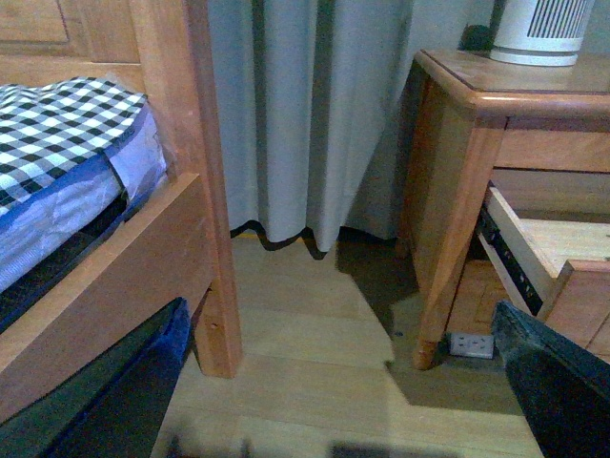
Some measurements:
the nightstand at (x=477, y=86) camera range = 42.6 cm.
far object pixel (x=35, y=294) vs the checked mattress at (x=67, y=135) = The checked mattress at (x=67, y=135).
the white socket block at (x=472, y=344) camera depth = 69.9 cm.
